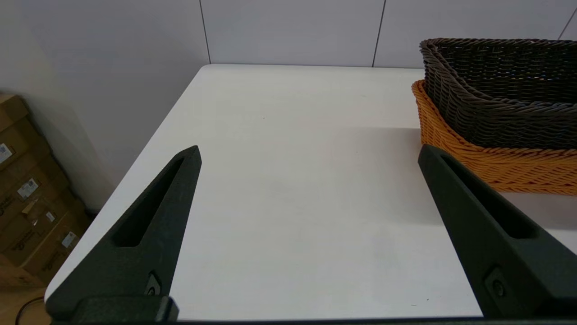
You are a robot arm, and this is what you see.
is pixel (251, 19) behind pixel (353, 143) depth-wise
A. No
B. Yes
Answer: B
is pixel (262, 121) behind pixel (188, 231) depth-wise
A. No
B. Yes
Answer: B
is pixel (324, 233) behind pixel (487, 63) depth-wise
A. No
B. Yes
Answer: A
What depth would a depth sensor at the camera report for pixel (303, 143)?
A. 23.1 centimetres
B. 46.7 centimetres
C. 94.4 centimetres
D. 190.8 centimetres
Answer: B
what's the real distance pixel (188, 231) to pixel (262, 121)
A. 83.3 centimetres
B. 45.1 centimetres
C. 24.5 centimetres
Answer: C
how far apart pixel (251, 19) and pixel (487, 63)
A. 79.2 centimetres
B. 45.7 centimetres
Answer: B
